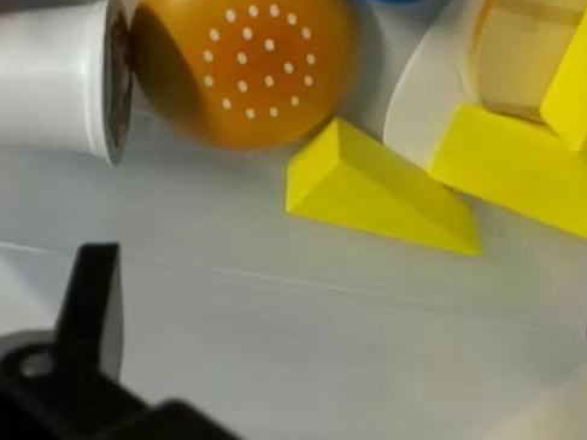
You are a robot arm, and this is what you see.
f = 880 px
farther target (pixel [128, 87], pixel [393, 309]): Pixel [393, 309].
pixel [316, 367] observed depth: 35cm.
depth reading for pixel [359, 394]: 36cm.
farther from lens, pixel [395, 168] or pixel [80, 82]: Pixel [395, 168].
3D distance between pixel [128, 87] and pixel [316, 367]: 14cm.
